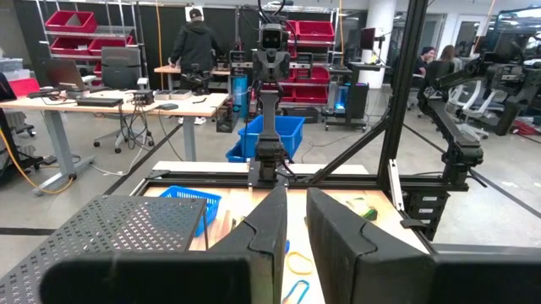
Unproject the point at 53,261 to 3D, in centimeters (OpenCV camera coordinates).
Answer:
(-29.9, 14.6, 36.9)

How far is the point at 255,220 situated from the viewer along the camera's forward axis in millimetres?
76

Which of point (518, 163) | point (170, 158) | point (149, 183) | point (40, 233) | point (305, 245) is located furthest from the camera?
point (518, 163)

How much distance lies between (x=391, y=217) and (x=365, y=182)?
6.33 inches

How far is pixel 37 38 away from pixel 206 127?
286.2cm

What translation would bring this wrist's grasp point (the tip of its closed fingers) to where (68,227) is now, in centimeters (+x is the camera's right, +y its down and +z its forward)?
(-33.7, 9.8, 32.3)

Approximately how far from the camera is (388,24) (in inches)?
168.03

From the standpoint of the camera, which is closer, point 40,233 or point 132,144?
point 40,233

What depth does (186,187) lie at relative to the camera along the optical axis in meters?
0.834

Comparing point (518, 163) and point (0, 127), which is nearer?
point (0, 127)

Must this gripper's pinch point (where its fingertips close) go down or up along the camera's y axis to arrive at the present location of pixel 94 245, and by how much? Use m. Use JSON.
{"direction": "down", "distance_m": 0.115}

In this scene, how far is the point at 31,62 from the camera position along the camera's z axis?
13.238 ft

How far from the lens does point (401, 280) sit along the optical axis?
0.140 feet

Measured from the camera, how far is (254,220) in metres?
0.076

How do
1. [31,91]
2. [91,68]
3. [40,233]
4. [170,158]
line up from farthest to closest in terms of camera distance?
1. [91,68]
2. [170,158]
3. [31,91]
4. [40,233]

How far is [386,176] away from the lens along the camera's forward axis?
835mm

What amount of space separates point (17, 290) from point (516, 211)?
3.056m

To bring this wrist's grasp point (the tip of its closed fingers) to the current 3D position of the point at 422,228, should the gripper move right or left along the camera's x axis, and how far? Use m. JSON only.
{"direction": "right", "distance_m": 0.370}

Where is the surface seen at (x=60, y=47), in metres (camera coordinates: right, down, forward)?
(-3.069, -1.544, 3.914)

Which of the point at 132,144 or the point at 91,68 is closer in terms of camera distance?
the point at 132,144

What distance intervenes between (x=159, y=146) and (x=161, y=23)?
215.5cm

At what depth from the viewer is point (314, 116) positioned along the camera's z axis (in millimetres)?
4186

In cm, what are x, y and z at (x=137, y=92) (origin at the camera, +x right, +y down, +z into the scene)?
(-101.2, -46.3, 203.5)

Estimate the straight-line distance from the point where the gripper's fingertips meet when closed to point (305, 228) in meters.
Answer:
0.594

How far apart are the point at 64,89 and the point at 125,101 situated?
731 millimetres

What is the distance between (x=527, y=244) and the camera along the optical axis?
1888 millimetres

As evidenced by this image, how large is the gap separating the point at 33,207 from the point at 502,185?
414.7 centimetres
